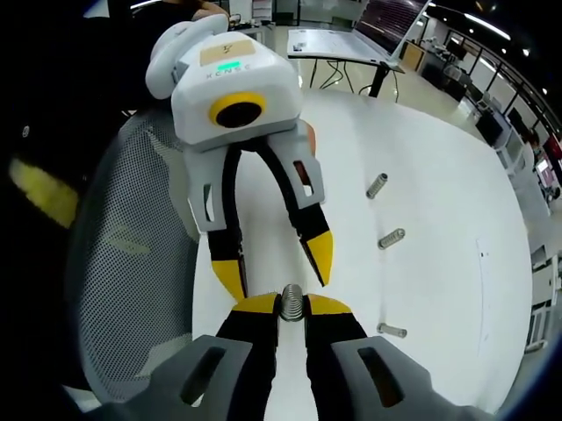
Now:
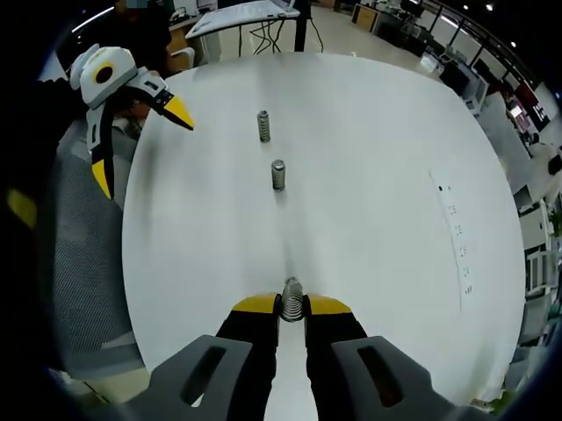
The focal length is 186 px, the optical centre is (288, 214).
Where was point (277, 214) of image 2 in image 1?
[379, 269]
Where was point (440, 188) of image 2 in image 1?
[482, 254]
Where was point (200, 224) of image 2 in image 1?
[309, 268]
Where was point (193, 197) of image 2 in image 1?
hidden
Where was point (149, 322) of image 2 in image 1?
hidden
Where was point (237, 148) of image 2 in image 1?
[345, 197]
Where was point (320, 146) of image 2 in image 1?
[410, 210]
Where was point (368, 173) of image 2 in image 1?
[440, 239]
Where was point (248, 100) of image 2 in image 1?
[348, 145]
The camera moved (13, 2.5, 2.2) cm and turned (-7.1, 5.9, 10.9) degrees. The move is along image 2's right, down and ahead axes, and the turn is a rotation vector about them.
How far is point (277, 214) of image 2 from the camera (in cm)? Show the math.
Match in image 1: (379, 269)
Lens distortion: too large to triangulate
Depth by eye ≈ 23.8 cm
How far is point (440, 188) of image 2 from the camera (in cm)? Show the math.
Match in image 1: (482, 254)
Lens distortion: too large to triangulate
Depth by eye ≈ 27.0 cm
